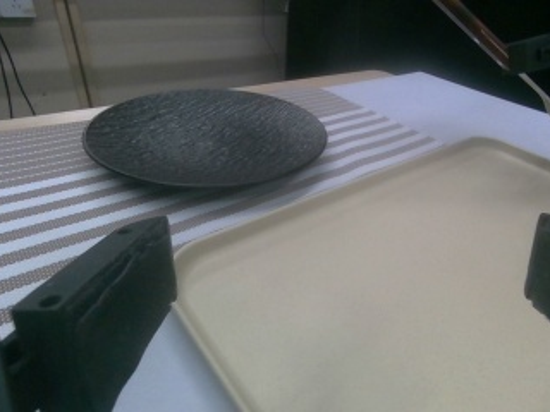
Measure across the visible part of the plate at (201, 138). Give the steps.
Physical span ≈ 20.4 cm
Edges: (83, 138), (327, 138)
Span in the image = 327 − 83 = 244 px
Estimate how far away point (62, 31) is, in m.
1.192
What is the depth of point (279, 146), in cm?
34.6
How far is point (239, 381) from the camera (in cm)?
16.7
